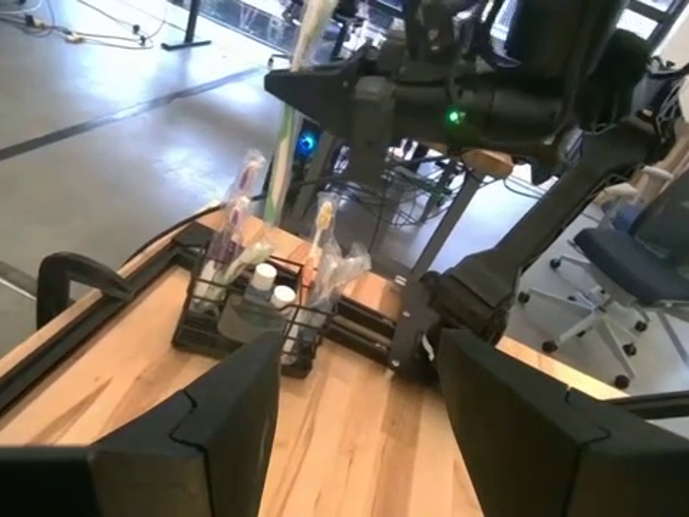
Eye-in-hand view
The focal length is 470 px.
What distance separates the surface at (597, 407) from the camera?
[A] 1 in
[B] 3 in
Answer:
B
the depth at the surface at (483, 144)?
[A] 12 in
[B] 23 in
Answer:
A
how far away is the surface at (572, 332) from the camera in this shot
[A] 201 in
[B] 95 in
[C] 44 in
Answer:
B
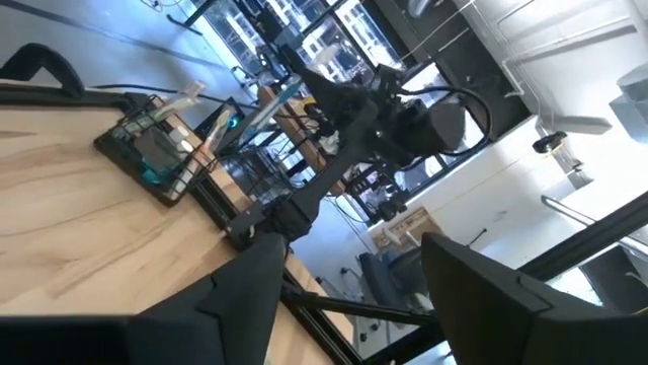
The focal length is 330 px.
What distance separates the surface at (497, 167) from the camera?
[A] 171 in
[B] 87 in
Answer:
A
the depth at the surface at (315, 180)?
[A] 26 in
[B] 13 in
Answer:
A
how far away is the surface at (401, 262) from the camera in this shot
[A] 210 in
[B] 60 in
[C] 112 in
Answer:
C
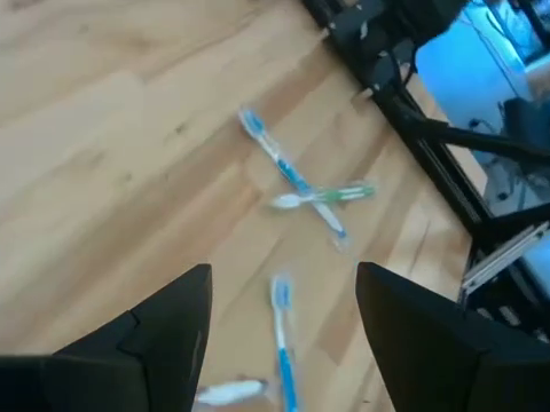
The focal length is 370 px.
What distance separates the surface at (138, 153) from the camera?
[A] 12 in
[B] 49 in
[C] 25 in
[D] 6 in
Answer:
A
the depth at the surface at (120, 303)?
[A] 6 in
[B] 10 in
Answer:
B
how far away is the surface at (293, 275) from the camera in this shot
[A] 10 in
[B] 7 in
[C] 15 in
[D] 22 in
Answer:
C
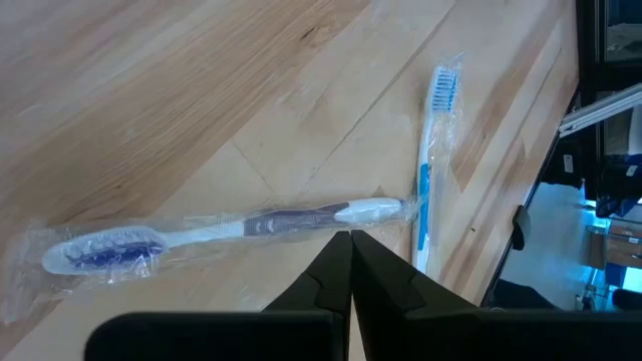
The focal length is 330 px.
What distance separates the surface at (83, 103) from the camera?
[A] 3 in
[B] 4 in
Answer:
B
the depth at the surface at (426, 63)?
[A] 9 in
[B] 15 in
[C] 5 in
Answer:
A
how far away is the surface at (413, 93) from the camera in this shot
[A] 35 in
[B] 17 in
[C] 8 in
Answer:
C
